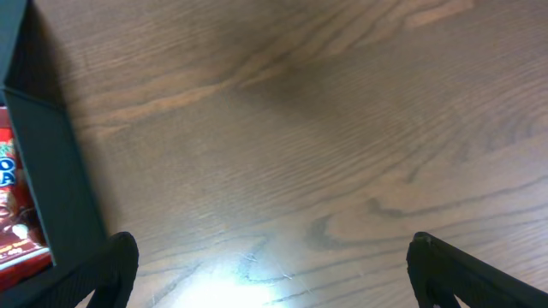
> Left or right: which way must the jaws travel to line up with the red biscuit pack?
left
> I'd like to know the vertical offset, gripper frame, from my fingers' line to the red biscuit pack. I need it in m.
down: 0.115
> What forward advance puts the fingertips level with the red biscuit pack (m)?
0.109
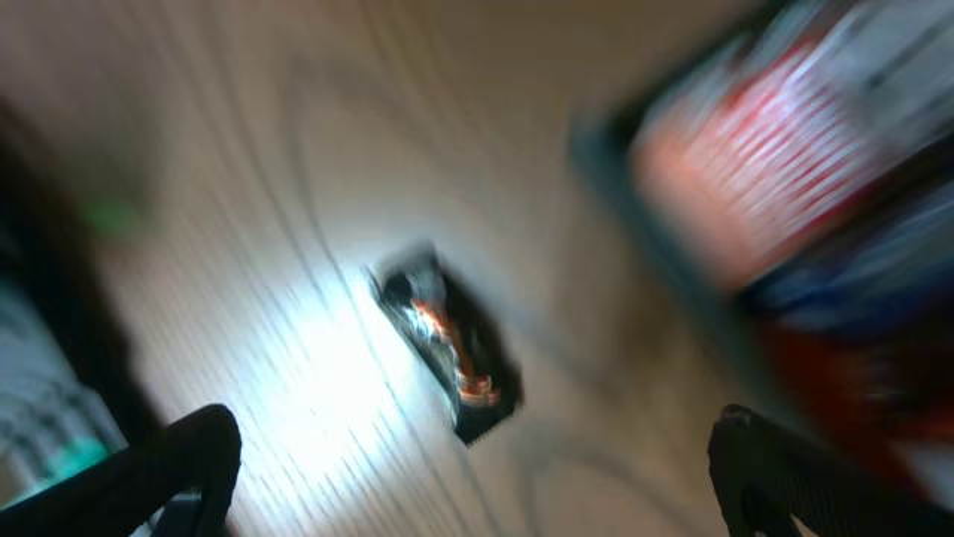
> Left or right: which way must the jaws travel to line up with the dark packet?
left
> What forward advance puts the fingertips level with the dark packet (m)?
0.101
